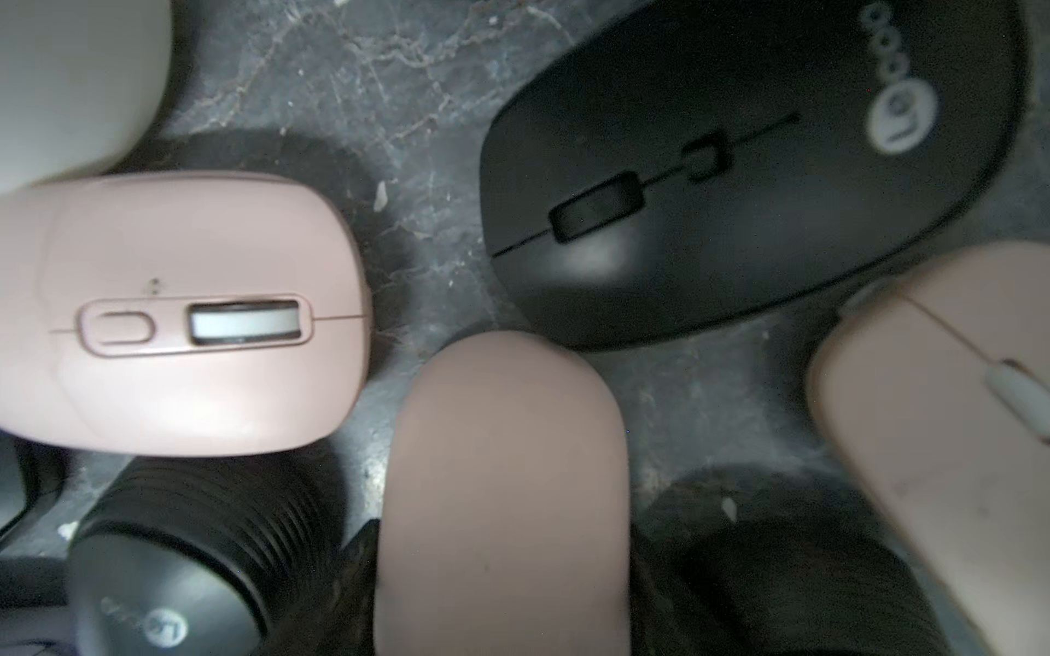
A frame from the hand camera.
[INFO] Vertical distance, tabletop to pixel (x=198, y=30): 0.0 centimetres
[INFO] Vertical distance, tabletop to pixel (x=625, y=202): 2.4 centimetres
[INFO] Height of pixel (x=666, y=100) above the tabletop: 2.6 centimetres
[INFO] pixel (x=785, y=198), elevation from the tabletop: 2.9 centimetres
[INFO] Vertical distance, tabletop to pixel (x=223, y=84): 0.0 centimetres
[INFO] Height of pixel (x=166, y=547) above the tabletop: 2.9 centimetres
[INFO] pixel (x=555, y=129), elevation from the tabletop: 2.0 centimetres
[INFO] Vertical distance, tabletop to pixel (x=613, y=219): 2.3 centimetres
